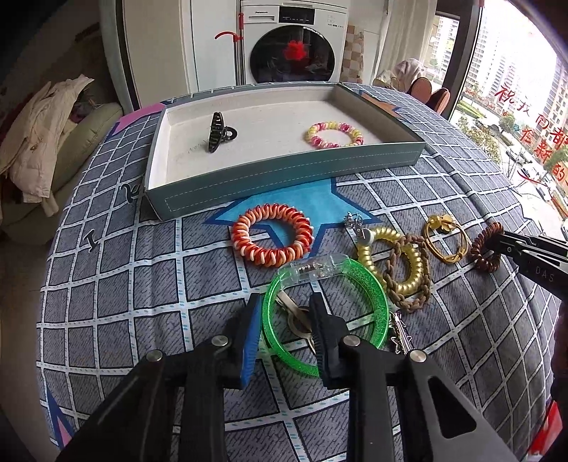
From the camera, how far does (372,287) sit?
0.425 feet

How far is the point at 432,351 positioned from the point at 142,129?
46.1 cm

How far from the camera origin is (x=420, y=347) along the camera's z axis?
0.11 m

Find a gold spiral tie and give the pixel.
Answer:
[401,262]

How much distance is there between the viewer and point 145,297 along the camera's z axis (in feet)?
0.41

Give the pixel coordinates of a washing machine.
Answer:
(290,42)

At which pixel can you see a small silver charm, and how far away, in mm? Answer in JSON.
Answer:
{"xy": [352, 220], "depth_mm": 163}

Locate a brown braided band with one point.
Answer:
(408, 302)

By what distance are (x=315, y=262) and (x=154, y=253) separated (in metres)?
0.12

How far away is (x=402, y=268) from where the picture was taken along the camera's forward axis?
148 mm

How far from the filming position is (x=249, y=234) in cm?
16.0

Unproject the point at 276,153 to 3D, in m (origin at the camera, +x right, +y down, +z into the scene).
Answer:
(-0.010, -0.093, 0.213)

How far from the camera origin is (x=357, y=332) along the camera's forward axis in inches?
4.78

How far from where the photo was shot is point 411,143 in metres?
0.19

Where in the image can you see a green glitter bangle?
[368, 283]

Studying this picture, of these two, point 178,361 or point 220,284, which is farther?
point 220,284

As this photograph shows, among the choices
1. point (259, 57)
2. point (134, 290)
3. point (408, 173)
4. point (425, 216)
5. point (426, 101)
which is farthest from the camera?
point (259, 57)

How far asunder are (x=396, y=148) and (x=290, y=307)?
188mm

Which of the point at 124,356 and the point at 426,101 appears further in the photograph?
the point at 426,101

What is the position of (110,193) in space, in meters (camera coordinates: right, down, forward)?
(-0.202, -0.057, 0.187)

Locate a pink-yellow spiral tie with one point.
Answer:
(334, 134)

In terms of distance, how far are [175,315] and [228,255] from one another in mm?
55

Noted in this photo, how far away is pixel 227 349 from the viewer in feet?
0.24
